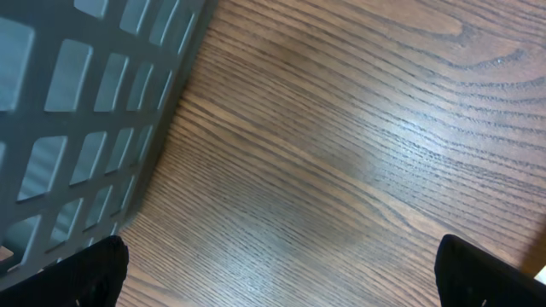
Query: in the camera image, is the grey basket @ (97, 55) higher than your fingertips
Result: yes
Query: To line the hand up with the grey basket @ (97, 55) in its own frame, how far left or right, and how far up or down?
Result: left by 7.8 centimeters, up by 5.8 centimeters
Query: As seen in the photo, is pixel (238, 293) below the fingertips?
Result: yes
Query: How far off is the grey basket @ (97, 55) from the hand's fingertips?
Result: 11.3 centimeters
